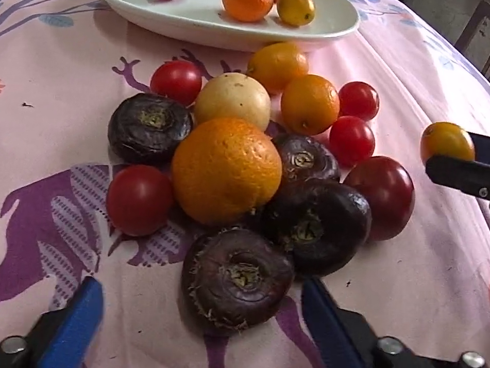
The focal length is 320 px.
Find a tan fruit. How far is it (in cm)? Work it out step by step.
Location: (232, 94)
Edge pixels: (198, 96), (270, 103)
Apparent size = sqrt((270 - 198)^2 + (103 - 96)^2) = 72 px
Real size: about 3.7 cm
Depth = focal length * real size / apparent size = 320 * 3.7 / 72 = 16.4 cm
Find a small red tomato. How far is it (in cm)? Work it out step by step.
Location: (140, 192)
Edge pixels: (139, 164), (139, 236)
Apparent size = 236 - 164 = 72 px
Real size: about 3.0 cm
Depth = focal length * real size / apparent size = 320 * 3.0 / 72 = 13.3 cm
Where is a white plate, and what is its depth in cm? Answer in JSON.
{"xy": [189, 22], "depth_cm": 18.0}
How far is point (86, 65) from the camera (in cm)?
20.2
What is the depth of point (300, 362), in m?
0.11
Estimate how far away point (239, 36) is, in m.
0.19
